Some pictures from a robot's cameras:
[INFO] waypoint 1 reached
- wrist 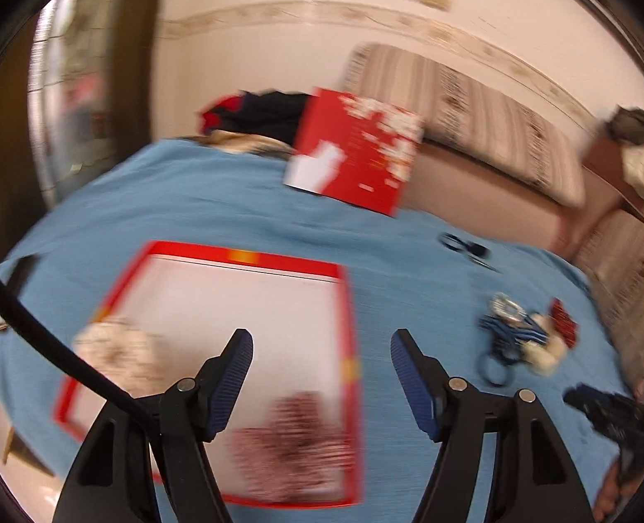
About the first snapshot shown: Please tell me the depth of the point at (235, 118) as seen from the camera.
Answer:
673 millimeters
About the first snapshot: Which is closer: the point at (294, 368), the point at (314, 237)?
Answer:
the point at (294, 368)
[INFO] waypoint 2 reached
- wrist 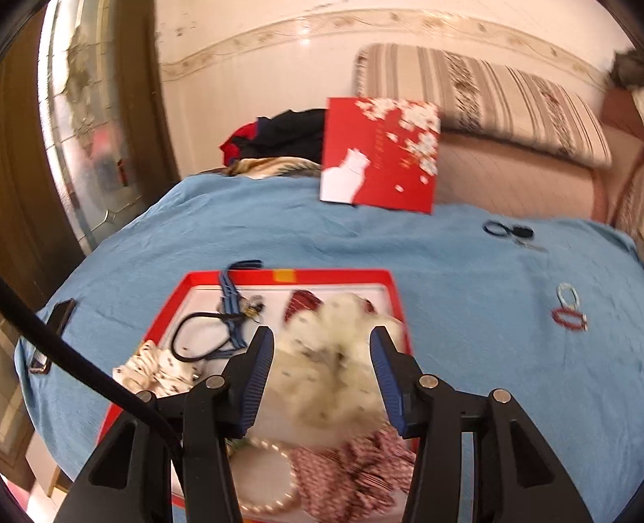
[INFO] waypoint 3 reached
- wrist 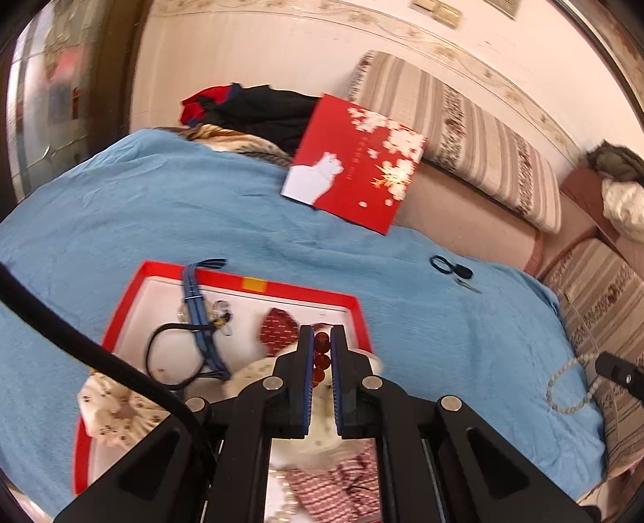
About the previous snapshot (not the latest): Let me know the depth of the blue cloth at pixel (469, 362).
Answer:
203 millimeters
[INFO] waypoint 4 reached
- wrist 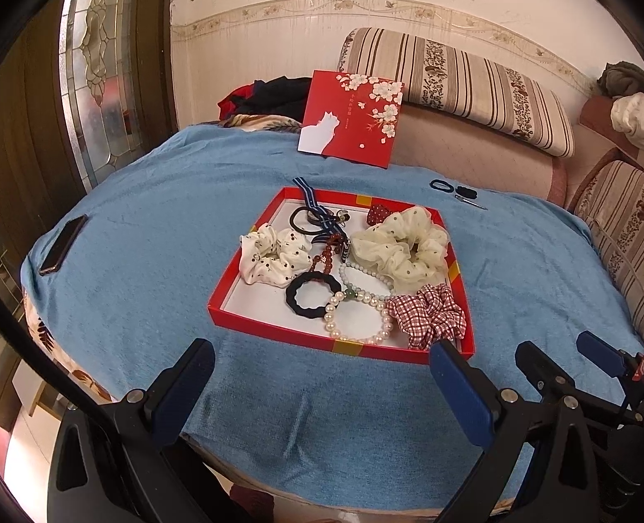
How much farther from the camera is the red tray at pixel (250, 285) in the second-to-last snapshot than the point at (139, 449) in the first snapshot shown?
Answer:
233 millimeters
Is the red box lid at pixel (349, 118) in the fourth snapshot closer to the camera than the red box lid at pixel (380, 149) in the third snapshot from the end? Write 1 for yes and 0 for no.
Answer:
0
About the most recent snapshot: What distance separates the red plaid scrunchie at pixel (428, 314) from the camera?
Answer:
232 millimeters
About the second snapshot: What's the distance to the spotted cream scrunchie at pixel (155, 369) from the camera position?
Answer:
174 millimeters
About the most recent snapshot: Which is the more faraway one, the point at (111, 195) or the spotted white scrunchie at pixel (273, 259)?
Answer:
the point at (111, 195)
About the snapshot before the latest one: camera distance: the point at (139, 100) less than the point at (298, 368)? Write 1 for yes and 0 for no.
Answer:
0
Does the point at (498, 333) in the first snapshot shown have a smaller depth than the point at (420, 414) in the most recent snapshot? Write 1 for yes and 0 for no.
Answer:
0
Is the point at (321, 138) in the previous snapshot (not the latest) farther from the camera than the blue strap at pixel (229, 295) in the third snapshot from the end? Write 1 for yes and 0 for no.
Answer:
1
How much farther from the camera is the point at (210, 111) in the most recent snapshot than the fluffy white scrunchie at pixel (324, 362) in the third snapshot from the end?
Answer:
828 millimeters
